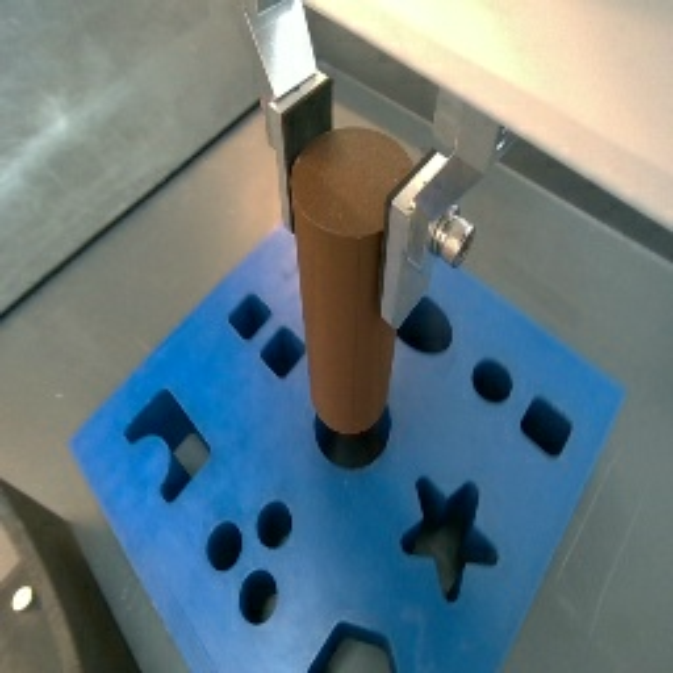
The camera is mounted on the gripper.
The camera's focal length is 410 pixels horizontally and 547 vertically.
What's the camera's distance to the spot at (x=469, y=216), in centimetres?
About 36.4 cm
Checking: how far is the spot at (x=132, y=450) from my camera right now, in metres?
About 0.236 m
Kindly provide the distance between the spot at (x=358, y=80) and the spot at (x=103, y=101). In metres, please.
About 0.267 m
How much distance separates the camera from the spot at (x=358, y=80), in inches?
About 18.5 in
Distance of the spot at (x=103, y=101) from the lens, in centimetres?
About 38.9 cm
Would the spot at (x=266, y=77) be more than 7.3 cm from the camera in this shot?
Yes
